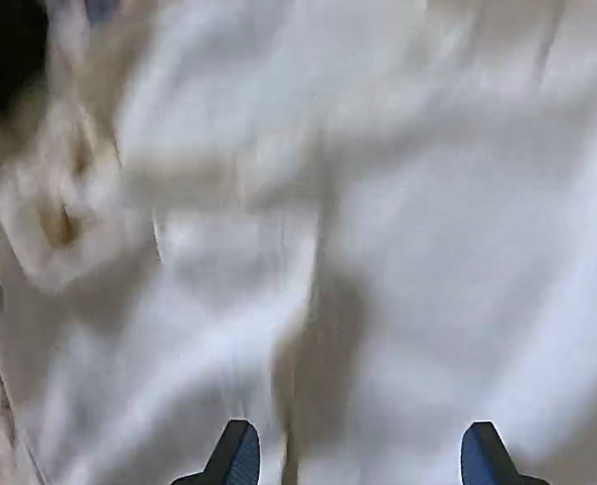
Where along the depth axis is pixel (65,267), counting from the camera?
236 mm.
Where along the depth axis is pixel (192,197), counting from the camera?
200 mm.
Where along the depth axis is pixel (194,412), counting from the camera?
190 mm.
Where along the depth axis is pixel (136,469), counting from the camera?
203 mm.
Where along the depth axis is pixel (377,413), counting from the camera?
156 mm.
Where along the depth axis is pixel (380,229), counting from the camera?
164 mm.
